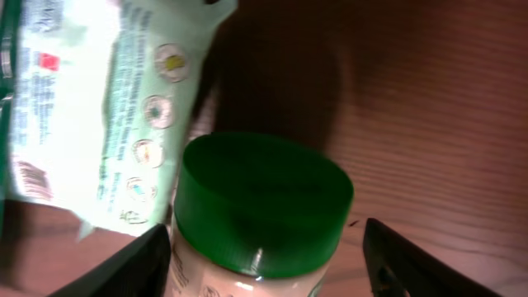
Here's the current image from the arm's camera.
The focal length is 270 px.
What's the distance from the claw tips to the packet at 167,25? Roughly 8.1 centimeters.
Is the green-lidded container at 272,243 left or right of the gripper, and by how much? Close to 0.3 centimeters right.
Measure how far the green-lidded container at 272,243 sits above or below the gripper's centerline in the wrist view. Should be 1.4 centimeters up.
